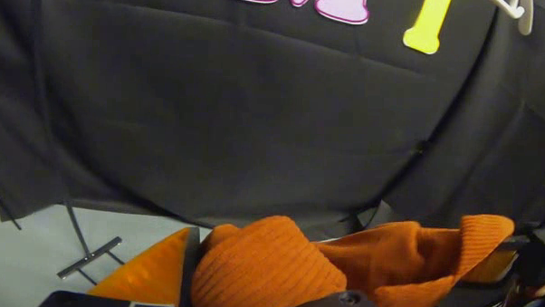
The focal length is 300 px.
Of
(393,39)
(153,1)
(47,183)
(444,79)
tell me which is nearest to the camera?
(153,1)

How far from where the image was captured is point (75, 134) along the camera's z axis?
2.497 feet

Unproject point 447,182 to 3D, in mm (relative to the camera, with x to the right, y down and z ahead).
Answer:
(583, 141, 835)

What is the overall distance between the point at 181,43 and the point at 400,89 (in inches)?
24.06

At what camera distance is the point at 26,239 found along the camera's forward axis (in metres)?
0.803

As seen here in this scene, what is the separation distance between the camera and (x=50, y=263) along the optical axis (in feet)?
2.596

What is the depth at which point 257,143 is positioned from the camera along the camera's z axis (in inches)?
33.00

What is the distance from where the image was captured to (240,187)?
97.2 centimetres

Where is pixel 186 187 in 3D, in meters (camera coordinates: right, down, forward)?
(-0.285, 0.141, 0.959)

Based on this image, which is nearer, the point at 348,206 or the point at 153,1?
the point at 153,1

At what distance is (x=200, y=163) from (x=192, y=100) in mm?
256

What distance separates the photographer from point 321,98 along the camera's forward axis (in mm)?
749

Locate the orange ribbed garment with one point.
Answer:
(262,275)

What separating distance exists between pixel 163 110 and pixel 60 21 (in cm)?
39.0

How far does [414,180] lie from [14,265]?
1.522m

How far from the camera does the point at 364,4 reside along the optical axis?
579mm

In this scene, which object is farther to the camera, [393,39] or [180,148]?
[180,148]

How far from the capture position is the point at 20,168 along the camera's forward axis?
0.761 metres
